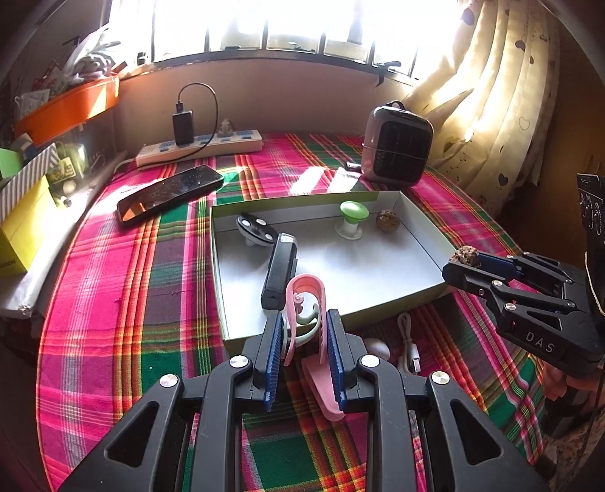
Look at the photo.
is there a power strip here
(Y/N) Y
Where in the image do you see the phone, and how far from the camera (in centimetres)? (170, 192), 27.6cm
